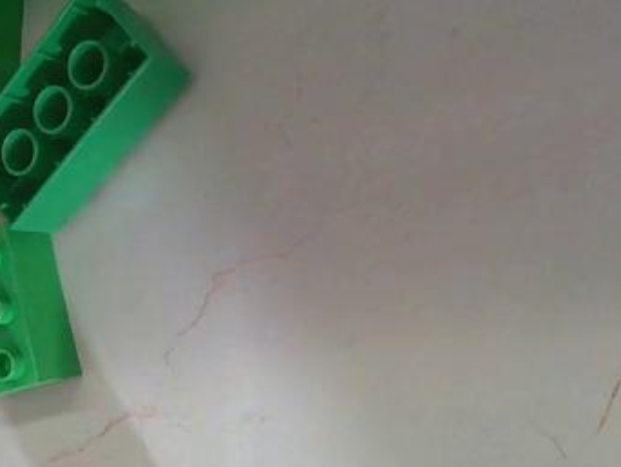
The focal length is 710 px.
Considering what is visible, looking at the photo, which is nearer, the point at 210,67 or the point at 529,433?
the point at 529,433

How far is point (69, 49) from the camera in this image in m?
0.198

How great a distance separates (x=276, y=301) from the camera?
19.0cm

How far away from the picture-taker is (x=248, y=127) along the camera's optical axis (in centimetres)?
19.6

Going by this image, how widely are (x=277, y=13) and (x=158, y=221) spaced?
0.217ft

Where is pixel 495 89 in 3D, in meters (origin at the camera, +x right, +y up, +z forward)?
(0.044, 0.034, 0.174)

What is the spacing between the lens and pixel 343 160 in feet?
0.610

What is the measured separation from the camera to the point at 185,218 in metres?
0.202

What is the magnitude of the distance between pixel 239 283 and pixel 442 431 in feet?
0.217

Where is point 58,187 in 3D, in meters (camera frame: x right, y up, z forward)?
(-0.069, 0.013, 0.194)

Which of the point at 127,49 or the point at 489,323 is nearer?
the point at 489,323

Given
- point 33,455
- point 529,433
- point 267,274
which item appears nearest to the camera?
point 529,433

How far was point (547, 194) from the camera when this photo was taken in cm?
16.8

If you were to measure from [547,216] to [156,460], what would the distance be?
126 millimetres

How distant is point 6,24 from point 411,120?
0.131 metres

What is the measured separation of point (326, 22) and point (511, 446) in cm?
11.6

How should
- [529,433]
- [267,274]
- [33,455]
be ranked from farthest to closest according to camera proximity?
[33,455] > [267,274] > [529,433]

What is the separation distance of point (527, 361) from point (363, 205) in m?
0.055

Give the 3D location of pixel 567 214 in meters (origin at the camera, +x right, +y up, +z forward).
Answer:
(0.059, 0.004, 0.166)

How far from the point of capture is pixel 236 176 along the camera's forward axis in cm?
19.7

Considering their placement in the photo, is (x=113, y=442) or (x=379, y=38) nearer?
(x=379, y=38)

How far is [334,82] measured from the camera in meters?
0.188

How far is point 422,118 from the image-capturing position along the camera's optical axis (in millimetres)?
179
